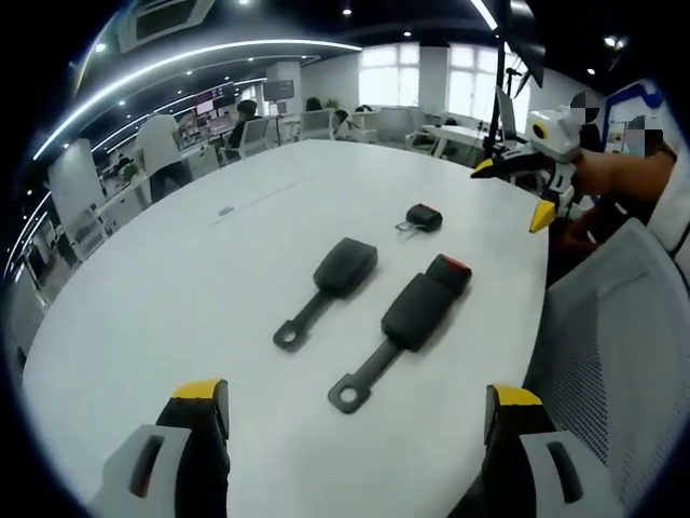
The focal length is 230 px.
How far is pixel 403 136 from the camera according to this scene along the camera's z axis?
95.33 inches

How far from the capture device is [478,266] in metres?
0.288

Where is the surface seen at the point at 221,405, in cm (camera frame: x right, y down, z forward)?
(-5.9, 5.8, 7.7)

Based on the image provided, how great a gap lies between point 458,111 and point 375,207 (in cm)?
451.6

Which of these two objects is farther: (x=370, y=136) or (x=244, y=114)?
(x=370, y=136)

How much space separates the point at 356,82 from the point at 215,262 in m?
5.248

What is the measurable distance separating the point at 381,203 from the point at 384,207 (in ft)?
0.063

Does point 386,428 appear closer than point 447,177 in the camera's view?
Yes

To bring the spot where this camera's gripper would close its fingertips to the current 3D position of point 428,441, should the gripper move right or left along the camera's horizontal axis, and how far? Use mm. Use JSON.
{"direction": "right", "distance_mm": 56}

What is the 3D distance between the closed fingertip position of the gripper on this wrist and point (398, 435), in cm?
8.1

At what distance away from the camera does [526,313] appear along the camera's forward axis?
0.732ft

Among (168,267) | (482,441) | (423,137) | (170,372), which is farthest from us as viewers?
(423,137)

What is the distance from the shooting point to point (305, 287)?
26.6cm

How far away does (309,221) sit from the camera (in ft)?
1.234

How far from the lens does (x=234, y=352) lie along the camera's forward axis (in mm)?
201

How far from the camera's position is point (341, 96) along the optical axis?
12.605 ft

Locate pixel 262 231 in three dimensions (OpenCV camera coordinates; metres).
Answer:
(-0.156, -0.075, 0.361)

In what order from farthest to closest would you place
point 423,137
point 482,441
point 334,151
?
point 423,137 → point 334,151 → point 482,441

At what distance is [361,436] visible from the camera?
5.82 inches

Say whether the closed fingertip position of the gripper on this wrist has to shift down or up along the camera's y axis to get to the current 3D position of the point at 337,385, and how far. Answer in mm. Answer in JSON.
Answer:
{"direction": "down", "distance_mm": 33}

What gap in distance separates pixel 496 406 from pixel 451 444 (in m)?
0.105

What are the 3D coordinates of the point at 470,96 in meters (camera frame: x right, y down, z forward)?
(2.156, -3.328, 2.849)

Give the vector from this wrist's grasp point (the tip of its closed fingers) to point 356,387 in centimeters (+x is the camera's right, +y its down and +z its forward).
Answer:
(-0.2, 3.5, 5.9)

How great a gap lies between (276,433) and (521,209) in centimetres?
62.4

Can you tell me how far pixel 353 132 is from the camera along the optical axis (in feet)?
9.236

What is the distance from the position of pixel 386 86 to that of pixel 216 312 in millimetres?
5229

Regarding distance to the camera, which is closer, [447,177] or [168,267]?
[168,267]
